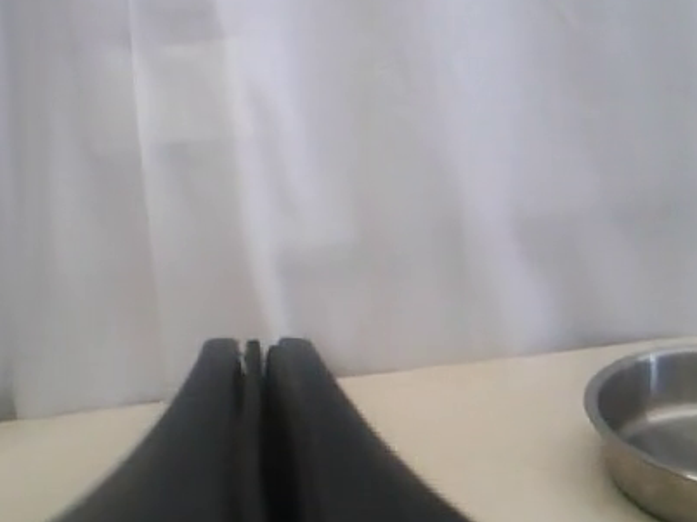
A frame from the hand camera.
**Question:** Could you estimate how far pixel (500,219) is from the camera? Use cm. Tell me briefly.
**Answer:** The camera's distance to pixel (500,219) comes out to 70.6 cm.

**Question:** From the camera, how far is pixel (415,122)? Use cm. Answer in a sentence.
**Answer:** Seen from the camera, pixel (415,122) lies at a depth of 67.0 cm.

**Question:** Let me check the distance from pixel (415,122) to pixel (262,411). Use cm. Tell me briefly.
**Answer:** The distance of pixel (415,122) from pixel (262,411) is about 58.6 cm.

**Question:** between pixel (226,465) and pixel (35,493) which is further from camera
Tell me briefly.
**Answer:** For pixel (226,465) versus pixel (35,493), the deeper object is pixel (35,493).

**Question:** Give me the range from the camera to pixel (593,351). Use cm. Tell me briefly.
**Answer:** The camera's distance to pixel (593,351) comes out to 73.7 cm.

